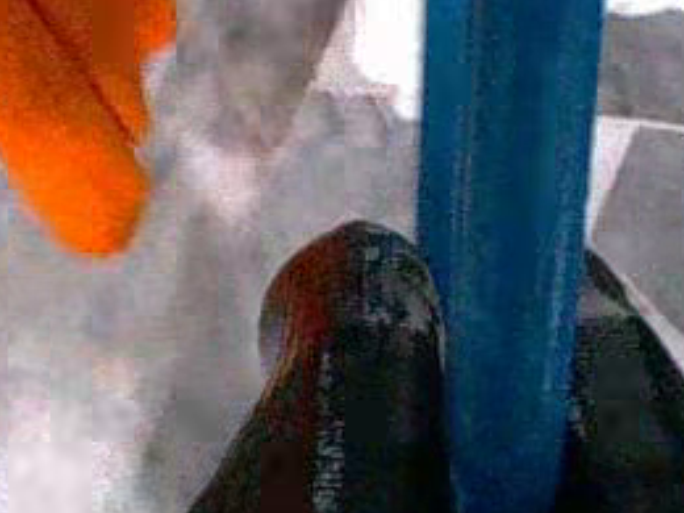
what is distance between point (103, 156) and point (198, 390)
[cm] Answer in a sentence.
distance from point (103, 156) to point (198, 390) is roughly 23.4 centimetres
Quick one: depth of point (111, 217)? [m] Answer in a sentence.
The estimated depth of point (111, 217) from the camera is 0.625 metres.
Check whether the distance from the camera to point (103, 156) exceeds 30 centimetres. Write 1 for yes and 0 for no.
1
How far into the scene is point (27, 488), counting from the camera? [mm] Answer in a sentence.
Looking through the camera, point (27, 488) is about 747 millimetres away.
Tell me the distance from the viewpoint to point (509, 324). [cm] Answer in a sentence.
The z-distance from the camera to point (509, 324) is 6.1 centimetres.
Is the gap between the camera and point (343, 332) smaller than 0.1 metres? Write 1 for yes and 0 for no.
1
